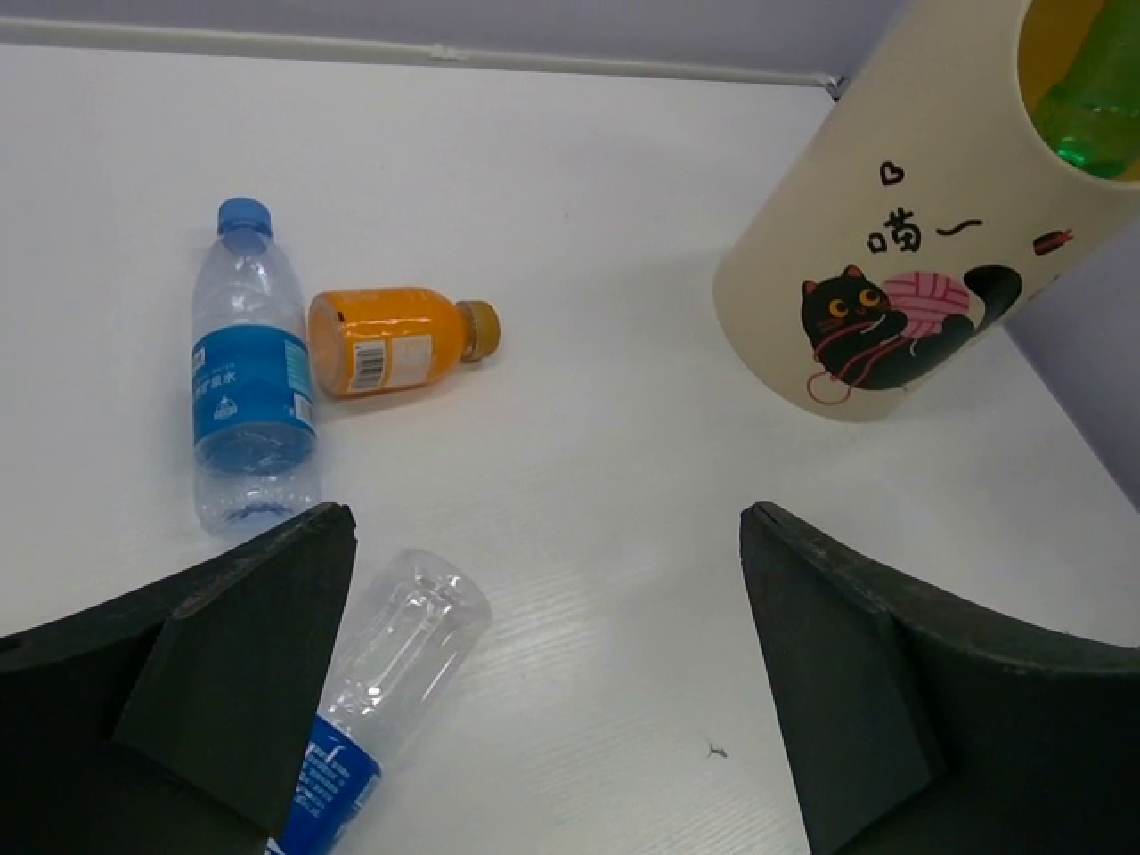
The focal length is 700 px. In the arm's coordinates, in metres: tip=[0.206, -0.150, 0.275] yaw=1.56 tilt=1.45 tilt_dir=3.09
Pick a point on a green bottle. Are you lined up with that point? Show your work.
Green bottle: at (1087, 116)
Spot straight below the gripper: (410, 725)
Gap right in the image ≈ 0.317 m
Gap up in the image ≈ 0.296 m
Image right, in the arm's axes = (cos(yaw), sin(yaw)) = (cos(1.56), sin(1.56)) = (0.011, 1.000)
Image up, in the arm's axes = (-sin(yaw), cos(yaw)) = (-1.000, 0.011)
Move = gap right * image right + gap up * image up = 0.317 * (0.011, 1.000) + 0.296 * (-1.000, 0.011) = (-0.293, 0.320) m
Target = tip + move = (0.206, -0.150) + (-0.293, 0.320) = (-0.087, 0.170) m
Distance to move = sqrt((-0.293)^2 + 0.320^2) = 0.434 m
Lined up (within 0.02 m)? 0.434 >= 0.02, so no
